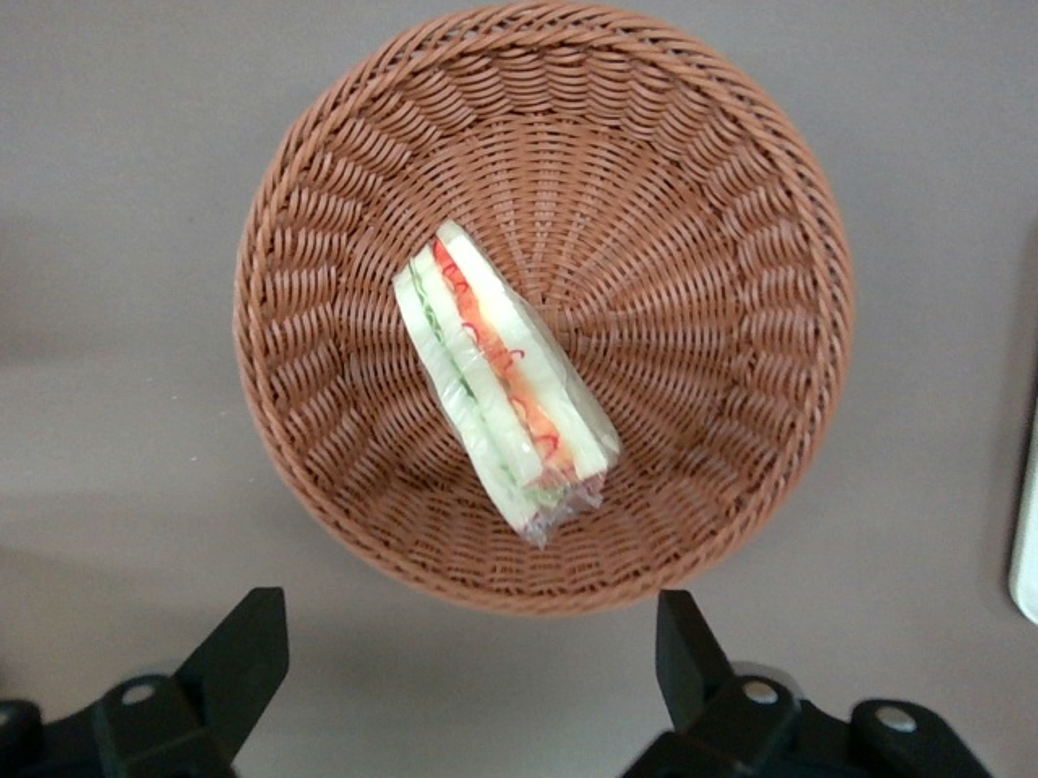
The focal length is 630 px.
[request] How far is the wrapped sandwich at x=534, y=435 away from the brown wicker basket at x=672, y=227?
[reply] ~14.6 cm.
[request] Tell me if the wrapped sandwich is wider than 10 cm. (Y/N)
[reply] N.
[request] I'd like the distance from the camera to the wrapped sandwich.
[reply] ~24.7 cm.
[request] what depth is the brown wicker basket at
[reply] ~32.2 cm.
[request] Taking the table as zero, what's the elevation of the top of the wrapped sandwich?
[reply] ~12.5 cm.
